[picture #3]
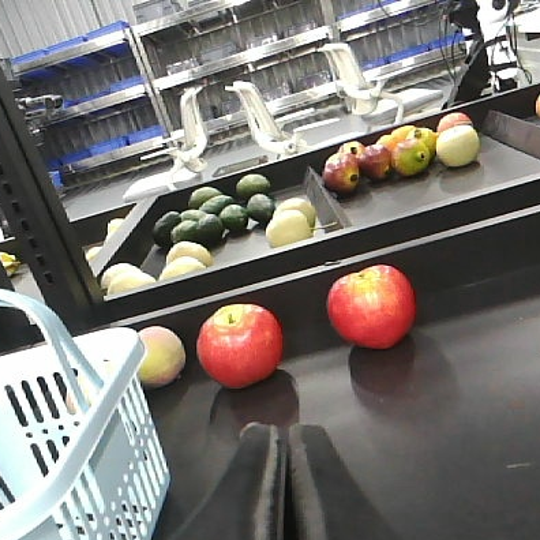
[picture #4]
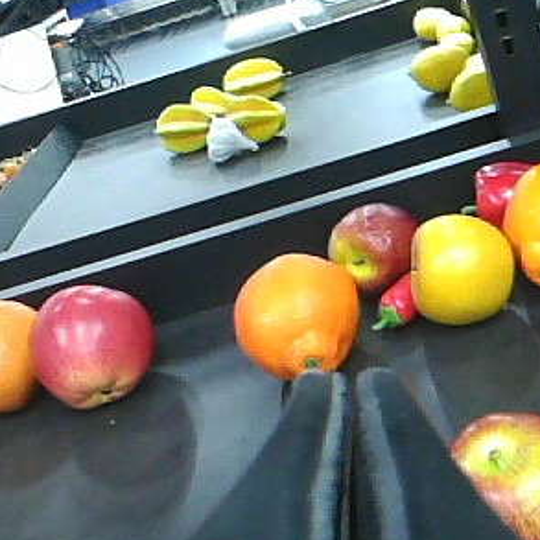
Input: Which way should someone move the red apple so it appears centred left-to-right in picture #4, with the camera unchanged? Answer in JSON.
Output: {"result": "right"}
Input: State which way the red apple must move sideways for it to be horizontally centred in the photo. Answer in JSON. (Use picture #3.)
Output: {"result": "left"}
